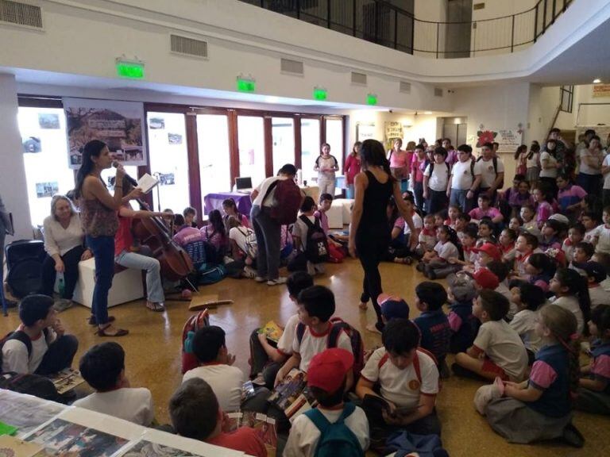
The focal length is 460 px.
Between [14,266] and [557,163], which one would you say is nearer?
[14,266]

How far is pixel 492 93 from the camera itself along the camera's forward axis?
39.3ft

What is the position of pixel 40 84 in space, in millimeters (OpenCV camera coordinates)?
(-3224, -1760, 5578)

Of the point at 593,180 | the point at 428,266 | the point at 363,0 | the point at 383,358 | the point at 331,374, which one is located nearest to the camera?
the point at 331,374

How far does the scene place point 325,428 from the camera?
1.83 meters

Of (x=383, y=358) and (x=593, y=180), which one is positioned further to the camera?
(x=593, y=180)

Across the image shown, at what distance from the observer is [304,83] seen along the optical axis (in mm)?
7637

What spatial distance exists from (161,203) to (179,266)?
3.25 metres

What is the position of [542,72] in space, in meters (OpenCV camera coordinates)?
(5.06, -3.32, 9.72)

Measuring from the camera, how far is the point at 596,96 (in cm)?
1516

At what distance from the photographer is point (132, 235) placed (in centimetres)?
460

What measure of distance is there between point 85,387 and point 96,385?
126 cm

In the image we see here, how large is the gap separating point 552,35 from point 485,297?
23.0 ft

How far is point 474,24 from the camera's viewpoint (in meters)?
12.4

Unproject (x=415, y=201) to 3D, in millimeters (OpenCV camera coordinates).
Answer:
(2209, -531, 9109)

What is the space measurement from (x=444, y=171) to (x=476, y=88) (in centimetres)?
592

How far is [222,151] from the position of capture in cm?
849

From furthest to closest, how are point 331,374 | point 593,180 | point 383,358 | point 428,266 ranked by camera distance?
1. point 593,180
2. point 428,266
3. point 383,358
4. point 331,374

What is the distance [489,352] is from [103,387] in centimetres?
226

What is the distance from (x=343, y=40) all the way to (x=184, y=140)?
11.1ft

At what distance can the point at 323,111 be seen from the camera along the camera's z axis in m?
10.3

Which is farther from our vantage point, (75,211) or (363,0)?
(363,0)

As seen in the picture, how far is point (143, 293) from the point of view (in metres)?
4.93
